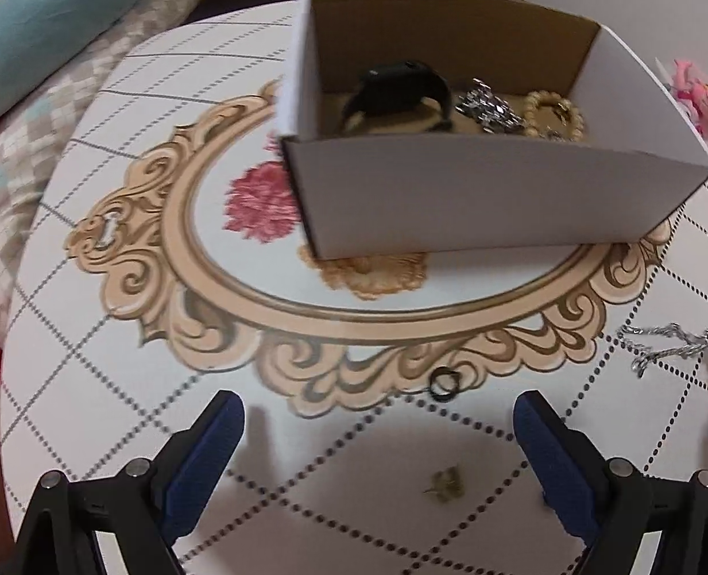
- depth to the point at (128, 102): 8 inches
- depth to the point at (160, 104): 8 inches
- depth to the point at (323, 545): 4 inches
- depth to the point at (284, 361): 5 inches
- depth to the point at (211, 137): 7 inches
- depth to the point at (460, 354): 5 inches
